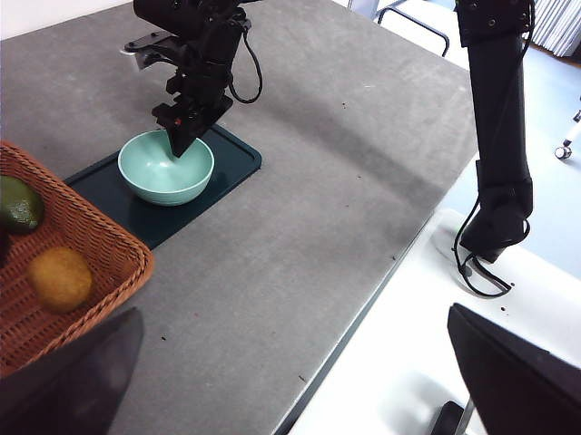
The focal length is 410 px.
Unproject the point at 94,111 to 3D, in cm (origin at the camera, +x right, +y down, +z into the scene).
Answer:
(-32.6, -17.3, 66.6)

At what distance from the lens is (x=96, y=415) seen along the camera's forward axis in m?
0.100

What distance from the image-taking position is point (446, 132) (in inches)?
31.60

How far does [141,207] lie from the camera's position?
0.560 m

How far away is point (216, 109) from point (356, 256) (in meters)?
0.280

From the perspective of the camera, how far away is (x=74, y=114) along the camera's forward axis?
0.652 metres

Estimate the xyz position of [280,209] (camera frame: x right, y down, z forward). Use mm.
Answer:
(-25, -12, 603)

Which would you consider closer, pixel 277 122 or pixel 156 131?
pixel 156 131

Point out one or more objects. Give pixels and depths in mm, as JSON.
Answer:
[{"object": "basket", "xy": [83, 246], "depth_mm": 487}, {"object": "flat black rectangular plate", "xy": [231, 157], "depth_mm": 651}, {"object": "pale teal bowl", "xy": [165, 167], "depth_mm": 598}, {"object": "orange-brown fruit", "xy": [60, 280], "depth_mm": 419}]

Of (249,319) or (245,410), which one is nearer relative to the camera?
(245,410)

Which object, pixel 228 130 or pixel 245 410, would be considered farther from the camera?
pixel 228 130

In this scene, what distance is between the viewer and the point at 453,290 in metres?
0.567

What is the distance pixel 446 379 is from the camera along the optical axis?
1.598 feet

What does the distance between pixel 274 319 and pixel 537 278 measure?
0.396 m

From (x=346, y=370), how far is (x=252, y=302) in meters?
0.135

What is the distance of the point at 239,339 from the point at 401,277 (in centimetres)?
23.8

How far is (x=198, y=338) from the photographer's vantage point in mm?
462

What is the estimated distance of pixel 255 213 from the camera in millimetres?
591
